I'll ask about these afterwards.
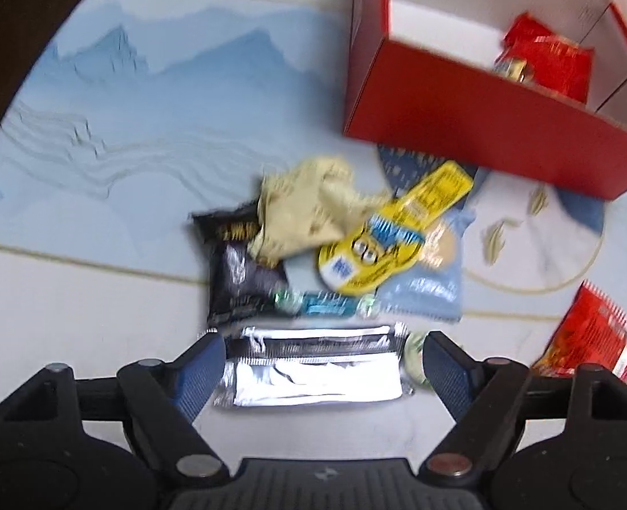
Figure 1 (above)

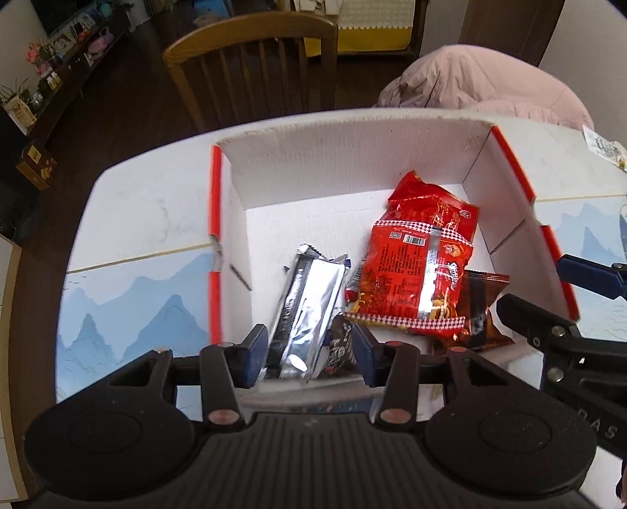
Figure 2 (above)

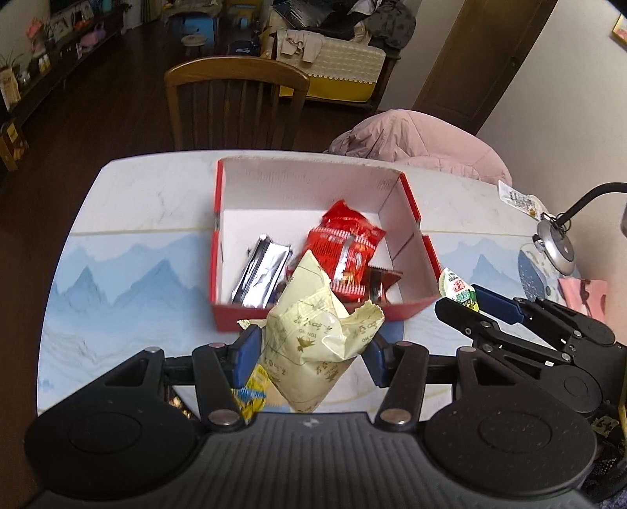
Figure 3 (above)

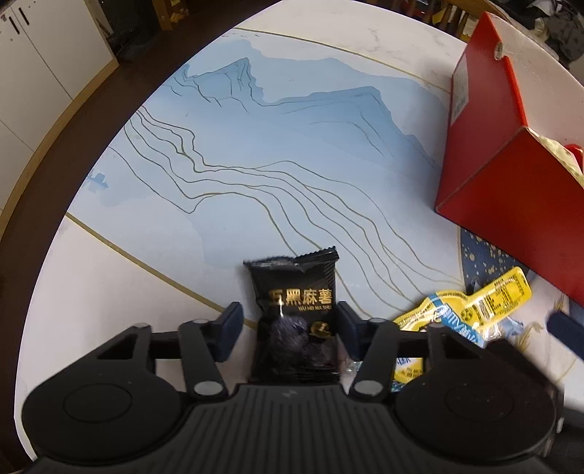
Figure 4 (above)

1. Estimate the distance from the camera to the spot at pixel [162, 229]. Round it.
about 18 cm
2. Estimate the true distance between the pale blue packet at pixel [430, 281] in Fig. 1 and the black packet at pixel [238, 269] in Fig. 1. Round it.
about 13 cm
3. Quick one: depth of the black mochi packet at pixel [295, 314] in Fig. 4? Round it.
about 14 cm
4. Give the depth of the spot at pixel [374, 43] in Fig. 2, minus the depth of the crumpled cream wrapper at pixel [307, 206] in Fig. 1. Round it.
114 cm
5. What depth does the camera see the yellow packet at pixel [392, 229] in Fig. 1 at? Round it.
about 27 cm
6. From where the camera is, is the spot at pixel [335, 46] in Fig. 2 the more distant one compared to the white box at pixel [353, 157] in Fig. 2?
yes
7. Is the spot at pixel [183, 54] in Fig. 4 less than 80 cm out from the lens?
no
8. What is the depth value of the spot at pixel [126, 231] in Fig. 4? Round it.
about 18 cm
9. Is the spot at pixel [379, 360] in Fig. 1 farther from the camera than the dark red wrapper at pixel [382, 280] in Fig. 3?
no
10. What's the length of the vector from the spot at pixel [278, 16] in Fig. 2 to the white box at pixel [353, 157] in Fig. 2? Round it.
about 57 cm
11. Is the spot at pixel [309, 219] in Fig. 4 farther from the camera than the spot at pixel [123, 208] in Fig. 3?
no
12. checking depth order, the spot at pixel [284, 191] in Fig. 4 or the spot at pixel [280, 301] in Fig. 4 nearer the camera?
the spot at pixel [280, 301] in Fig. 4
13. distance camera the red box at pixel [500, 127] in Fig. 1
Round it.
about 27 cm
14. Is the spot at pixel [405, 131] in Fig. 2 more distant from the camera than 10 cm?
yes
